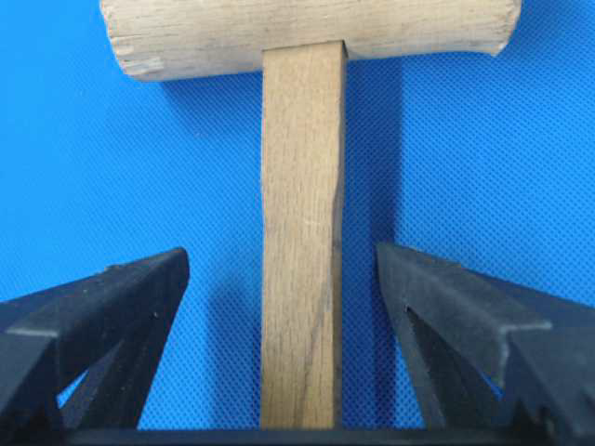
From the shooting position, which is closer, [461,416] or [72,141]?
[461,416]

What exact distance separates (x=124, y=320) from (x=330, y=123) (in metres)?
0.06

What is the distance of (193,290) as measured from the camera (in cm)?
17.0

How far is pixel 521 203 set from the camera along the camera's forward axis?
0.527 feet

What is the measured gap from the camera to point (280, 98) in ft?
0.47

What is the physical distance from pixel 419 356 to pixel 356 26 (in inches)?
3.00

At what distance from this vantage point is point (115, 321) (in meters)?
0.10

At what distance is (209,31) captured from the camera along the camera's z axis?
0.14 m

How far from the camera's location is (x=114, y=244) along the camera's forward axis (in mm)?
182

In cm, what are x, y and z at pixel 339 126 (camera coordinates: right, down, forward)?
(1.0, -2.4, 13.7)

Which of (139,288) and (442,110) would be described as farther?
(442,110)

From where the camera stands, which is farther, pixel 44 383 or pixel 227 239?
pixel 227 239

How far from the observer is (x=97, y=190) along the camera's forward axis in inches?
7.49

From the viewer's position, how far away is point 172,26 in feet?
0.48

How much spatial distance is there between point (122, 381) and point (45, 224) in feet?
0.28

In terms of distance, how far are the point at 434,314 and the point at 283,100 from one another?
0.06 meters

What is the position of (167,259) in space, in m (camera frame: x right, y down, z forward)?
(-0.028, 0.006, 0.134)

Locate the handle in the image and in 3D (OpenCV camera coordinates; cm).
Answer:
(302, 252), at (0.2, 0.5, 14.7)
